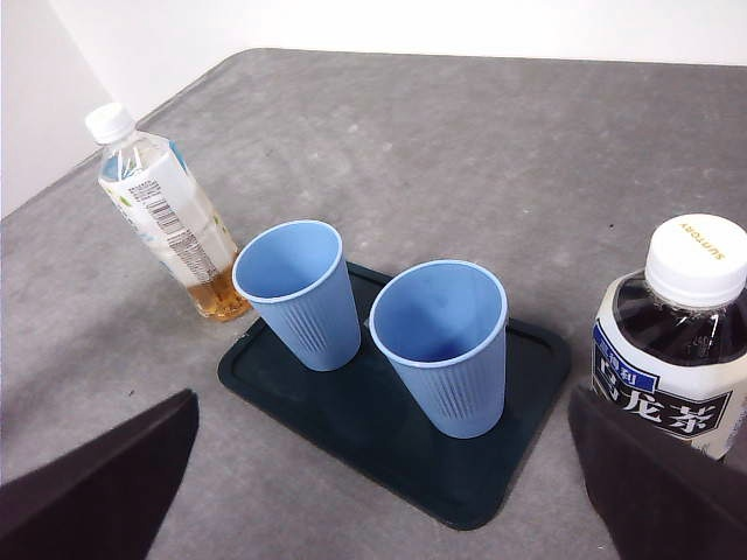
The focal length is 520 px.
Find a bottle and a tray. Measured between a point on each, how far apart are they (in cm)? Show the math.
Bottle: at (146, 180), depth ≈ 39.0 cm
Tray: at (354, 411), depth ≈ 40.3 cm
Difference in the image plane ≈ 23.2 cm
Depth difference = 40.3 - 39.0 = 1.3 cm
Total distance = sqrt(difference in the image plane^2 + depth difference^2) = sqrt(23.2^2 + 1.3^2) = 23.2 cm
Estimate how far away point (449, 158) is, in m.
0.601
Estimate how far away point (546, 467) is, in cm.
34.2
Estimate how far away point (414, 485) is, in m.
0.351
